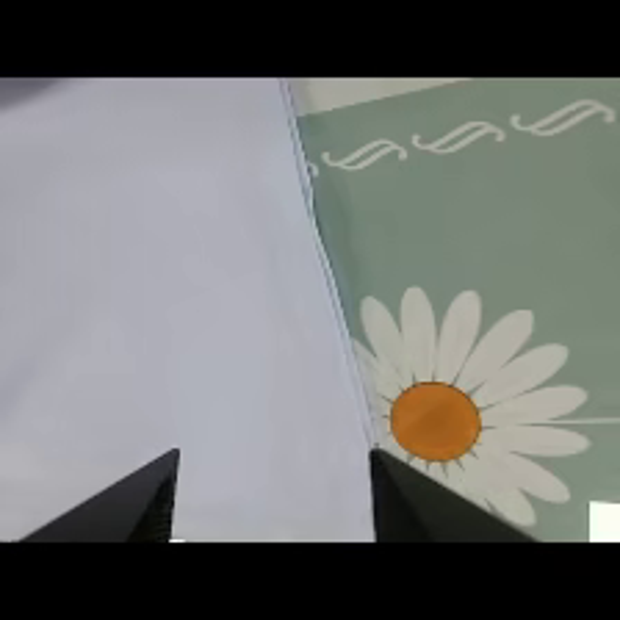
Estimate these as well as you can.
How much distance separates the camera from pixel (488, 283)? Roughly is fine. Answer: 0.25 m.
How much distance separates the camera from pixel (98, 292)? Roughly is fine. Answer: 0.31 m.
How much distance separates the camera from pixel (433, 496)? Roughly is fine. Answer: 0.16 m.
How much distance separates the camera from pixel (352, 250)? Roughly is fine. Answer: 0.27 m.
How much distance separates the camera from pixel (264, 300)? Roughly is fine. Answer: 0.29 m.
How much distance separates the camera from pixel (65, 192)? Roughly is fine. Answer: 0.30 m.
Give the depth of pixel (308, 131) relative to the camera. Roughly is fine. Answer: 0.25 m.
